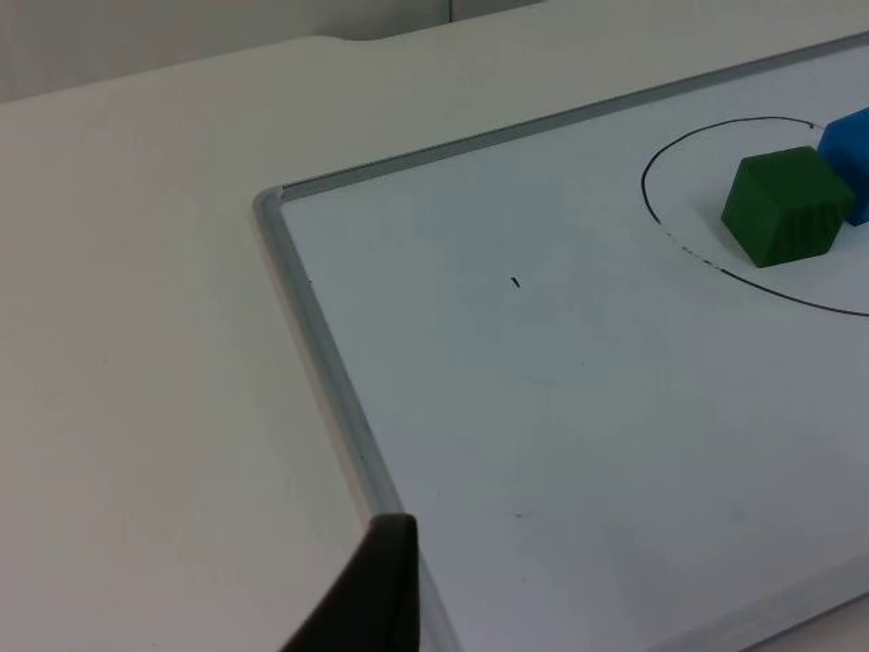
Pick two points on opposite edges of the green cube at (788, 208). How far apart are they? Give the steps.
True span ≈ 6.6 cm
Endpoints: (778, 153), (797, 258)
Span in pixels = sqrt((797 - 778)^2 + (258 - 153)^2) = 107 px
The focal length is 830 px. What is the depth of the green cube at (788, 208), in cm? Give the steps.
Depth = focal length * true span / span in pixels = 830 * 6.6 / 107 = 51.2 cm
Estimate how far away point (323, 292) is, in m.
0.53
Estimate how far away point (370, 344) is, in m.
0.49
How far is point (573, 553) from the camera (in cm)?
40.4
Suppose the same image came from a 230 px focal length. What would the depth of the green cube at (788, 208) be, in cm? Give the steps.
Depth = focal length * true span / span in pixels = 230 * 6.6 / 107 = 14.2 cm
